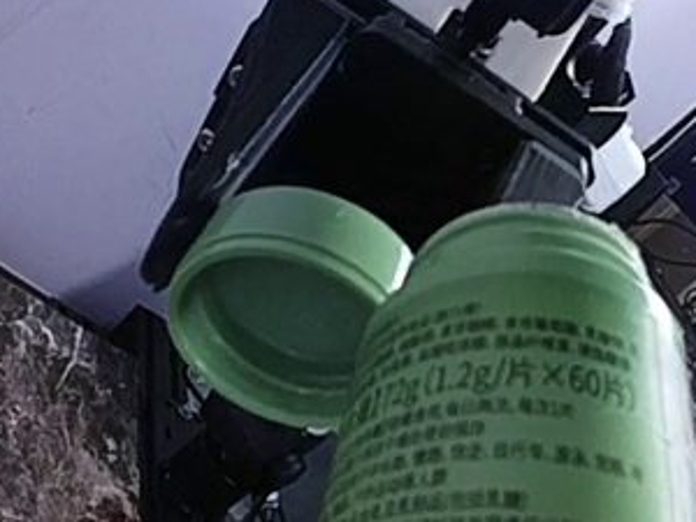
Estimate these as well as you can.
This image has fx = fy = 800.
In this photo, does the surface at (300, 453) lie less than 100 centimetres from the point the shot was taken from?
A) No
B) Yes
B) Yes

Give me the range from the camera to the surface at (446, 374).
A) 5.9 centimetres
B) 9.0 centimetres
B) 9.0 centimetres

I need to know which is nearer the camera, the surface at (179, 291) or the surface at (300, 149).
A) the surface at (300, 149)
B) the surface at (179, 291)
B) the surface at (179, 291)

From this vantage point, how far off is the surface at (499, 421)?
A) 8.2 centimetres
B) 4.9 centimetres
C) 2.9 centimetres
A) 8.2 centimetres

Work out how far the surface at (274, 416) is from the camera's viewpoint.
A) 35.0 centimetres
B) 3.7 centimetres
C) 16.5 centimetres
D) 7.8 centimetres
C) 16.5 centimetres

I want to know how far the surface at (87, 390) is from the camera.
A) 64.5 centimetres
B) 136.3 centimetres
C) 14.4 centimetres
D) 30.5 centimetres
A) 64.5 centimetres

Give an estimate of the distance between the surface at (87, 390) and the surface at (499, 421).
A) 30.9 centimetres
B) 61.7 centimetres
B) 61.7 centimetres

